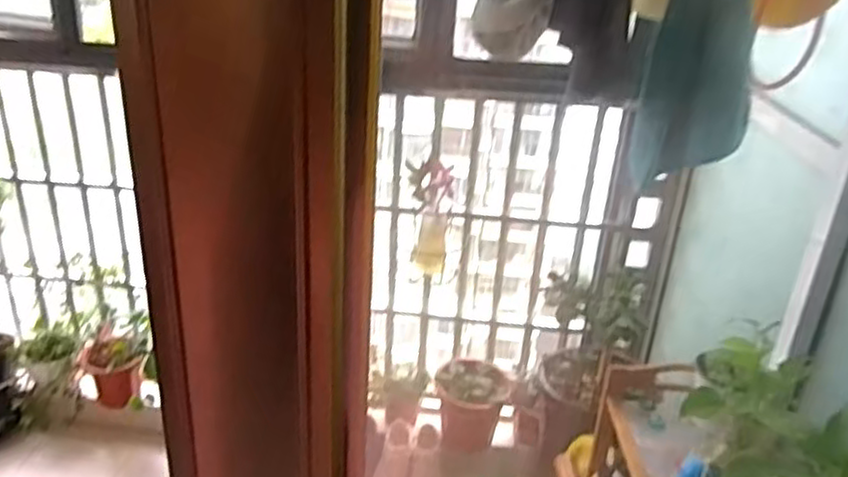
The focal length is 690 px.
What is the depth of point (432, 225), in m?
1.808
